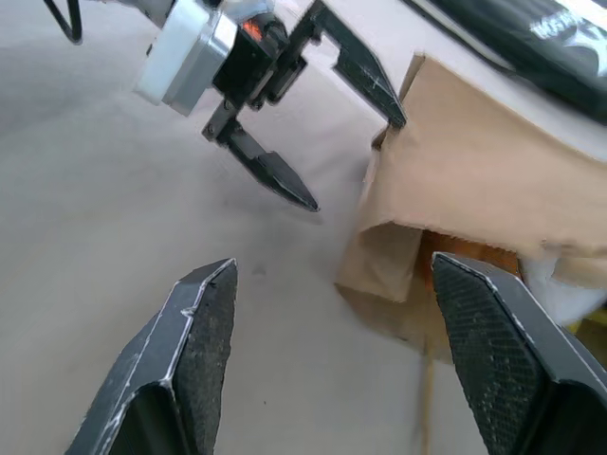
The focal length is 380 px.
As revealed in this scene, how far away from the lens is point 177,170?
244mm

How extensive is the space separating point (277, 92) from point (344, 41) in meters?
0.051

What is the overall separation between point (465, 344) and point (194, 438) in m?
0.060

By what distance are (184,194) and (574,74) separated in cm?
44.4

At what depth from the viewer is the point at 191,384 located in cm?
6.6

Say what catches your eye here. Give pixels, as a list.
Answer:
- white fuzzy plush toy [566,293]

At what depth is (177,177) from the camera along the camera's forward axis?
0.241 metres

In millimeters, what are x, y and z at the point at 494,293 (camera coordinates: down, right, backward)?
(12, 38, -73)

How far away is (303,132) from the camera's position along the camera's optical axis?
0.971 feet

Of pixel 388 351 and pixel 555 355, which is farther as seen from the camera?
pixel 388 351

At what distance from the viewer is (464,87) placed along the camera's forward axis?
0.804 ft

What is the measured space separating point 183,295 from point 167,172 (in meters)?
0.184

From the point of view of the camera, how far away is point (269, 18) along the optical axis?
0.700 ft

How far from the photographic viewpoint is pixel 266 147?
0.904 ft

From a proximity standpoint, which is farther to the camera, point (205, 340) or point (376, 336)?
point (376, 336)

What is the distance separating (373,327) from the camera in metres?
0.218

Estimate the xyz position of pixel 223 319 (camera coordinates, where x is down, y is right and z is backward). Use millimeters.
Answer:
(21, -18, -88)
